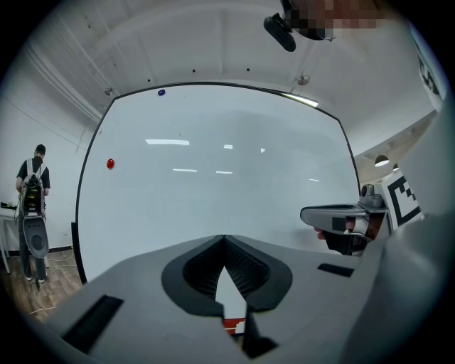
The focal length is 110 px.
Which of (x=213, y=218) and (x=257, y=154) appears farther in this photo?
(x=257, y=154)

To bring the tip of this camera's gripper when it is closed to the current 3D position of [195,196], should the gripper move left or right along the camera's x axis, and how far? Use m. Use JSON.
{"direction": "left", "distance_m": 0.081}

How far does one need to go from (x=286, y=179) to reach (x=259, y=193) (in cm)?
9.1

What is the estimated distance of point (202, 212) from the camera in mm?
232

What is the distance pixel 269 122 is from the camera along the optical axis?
0.305 meters

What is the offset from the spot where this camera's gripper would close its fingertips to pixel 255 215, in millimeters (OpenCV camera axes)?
(59, 25, 133)

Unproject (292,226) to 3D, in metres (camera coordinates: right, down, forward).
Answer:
(0.172, 0.120, 0.245)

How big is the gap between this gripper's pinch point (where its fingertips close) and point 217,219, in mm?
130

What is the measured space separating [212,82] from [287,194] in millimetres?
474

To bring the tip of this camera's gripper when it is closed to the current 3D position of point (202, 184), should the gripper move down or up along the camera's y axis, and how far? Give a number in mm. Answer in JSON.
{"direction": "up", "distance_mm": 47}

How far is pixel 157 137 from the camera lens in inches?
10.12

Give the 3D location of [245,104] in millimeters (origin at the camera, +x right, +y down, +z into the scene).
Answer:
(62, -258, 310)

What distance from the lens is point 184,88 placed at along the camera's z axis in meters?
0.305

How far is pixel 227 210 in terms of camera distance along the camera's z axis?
239mm

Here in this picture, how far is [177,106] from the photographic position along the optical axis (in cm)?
28.4

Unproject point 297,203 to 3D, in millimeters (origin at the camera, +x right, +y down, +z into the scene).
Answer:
(192, 58, 260)

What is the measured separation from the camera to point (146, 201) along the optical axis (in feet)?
0.728

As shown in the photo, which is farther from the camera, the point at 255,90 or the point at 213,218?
the point at 255,90

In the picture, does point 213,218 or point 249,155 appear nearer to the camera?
point 213,218

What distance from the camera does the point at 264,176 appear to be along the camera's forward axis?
0.870 ft

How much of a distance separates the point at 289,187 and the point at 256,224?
133 mm

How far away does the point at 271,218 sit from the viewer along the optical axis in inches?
9.61

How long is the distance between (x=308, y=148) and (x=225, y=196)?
12.66 inches

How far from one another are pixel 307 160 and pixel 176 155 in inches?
15.29
